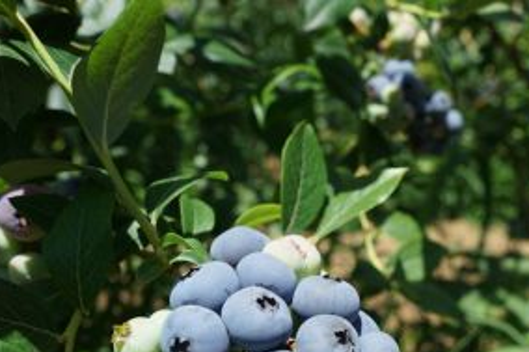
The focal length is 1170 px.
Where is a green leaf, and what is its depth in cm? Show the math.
Pixel: (82, 246)
Endpoints: (73, 304), (92, 187)
Apparent span = √((92 − 73)² + (304 − 187)²) = 119 px
True span ≈ 2.7 cm
Distance = focal length × true span ÷ apparent span = 1170 × 2.7 ÷ 119 = 26.5 cm
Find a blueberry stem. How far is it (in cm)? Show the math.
Pixel: (95, 146)
Endpoints: (17, 12), (166, 265)
Apparent span = √((166 − 17)² + (265 − 12)²) = 294 px
True span ≈ 6.6 cm
Distance = focal length × true span ÷ apparent span = 1170 × 6.6 ÷ 294 = 26.3 cm
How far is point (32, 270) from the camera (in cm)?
29.9
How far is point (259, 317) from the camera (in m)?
0.237
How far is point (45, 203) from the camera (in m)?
0.291
